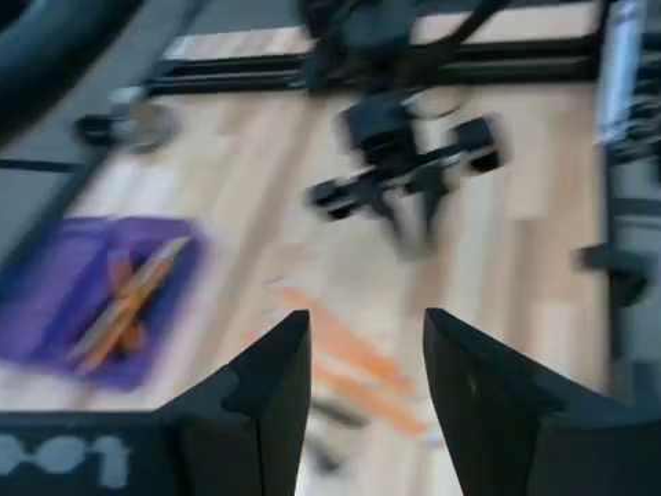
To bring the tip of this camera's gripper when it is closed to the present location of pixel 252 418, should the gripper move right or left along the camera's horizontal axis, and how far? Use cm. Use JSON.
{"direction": "left", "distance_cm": 2.0}

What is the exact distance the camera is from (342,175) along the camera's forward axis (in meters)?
0.592

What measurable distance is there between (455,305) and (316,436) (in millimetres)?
186

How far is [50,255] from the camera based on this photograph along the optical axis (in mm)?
629

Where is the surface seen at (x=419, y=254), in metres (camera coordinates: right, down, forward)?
(0.098, 0.007, 0.496)

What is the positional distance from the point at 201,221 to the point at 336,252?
0.202 metres

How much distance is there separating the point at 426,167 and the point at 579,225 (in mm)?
199

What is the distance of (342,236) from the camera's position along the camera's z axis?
535 mm

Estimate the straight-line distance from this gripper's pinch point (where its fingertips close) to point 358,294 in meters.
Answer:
0.377

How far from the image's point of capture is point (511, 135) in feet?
1.846

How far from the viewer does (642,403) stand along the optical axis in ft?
1.043

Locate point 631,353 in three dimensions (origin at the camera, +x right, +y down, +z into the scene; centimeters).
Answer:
(26.4, 9.2, 38.6)

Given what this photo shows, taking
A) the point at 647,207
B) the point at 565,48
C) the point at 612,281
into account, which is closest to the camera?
the point at 612,281

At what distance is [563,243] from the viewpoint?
463 millimetres

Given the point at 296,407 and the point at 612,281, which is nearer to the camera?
the point at 296,407

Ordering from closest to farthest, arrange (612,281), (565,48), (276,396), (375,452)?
(276,396), (375,452), (612,281), (565,48)

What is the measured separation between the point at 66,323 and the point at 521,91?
65.5 cm

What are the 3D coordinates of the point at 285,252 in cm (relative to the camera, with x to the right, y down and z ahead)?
(-5.4, 0.6, 54.1)

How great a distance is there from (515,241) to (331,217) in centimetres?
20.0

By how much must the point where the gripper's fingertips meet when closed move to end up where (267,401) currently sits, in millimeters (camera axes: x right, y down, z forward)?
(-19, 1, -47)

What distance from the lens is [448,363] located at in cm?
8.9

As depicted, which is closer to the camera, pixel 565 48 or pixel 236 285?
pixel 236 285

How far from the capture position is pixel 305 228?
55.5 cm

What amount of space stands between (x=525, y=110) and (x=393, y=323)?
1.122 feet

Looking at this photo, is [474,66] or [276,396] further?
[474,66]

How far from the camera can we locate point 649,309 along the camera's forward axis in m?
0.434

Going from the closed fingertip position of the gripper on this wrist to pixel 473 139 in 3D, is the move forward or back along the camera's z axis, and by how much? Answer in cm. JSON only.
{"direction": "forward", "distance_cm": 27.4}
